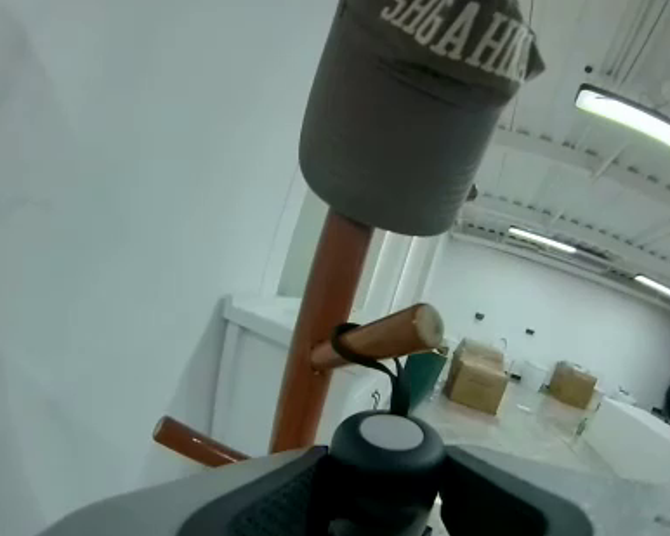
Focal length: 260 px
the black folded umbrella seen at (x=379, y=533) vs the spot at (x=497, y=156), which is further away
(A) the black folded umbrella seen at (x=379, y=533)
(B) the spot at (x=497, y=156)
(B) the spot at (x=497, y=156)
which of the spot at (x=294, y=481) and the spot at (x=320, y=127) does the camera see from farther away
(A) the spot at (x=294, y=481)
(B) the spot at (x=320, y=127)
(B) the spot at (x=320, y=127)
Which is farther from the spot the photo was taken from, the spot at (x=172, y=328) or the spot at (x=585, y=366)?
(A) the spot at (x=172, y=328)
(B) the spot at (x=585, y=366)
(B) the spot at (x=585, y=366)
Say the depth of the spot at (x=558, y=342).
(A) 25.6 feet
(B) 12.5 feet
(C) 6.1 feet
(B) 12.5 feet
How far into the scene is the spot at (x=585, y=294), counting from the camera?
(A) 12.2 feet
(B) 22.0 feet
(A) 12.2 feet
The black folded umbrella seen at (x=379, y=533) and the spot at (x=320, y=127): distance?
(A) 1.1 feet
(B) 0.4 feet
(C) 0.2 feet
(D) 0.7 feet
(D) 0.7 feet
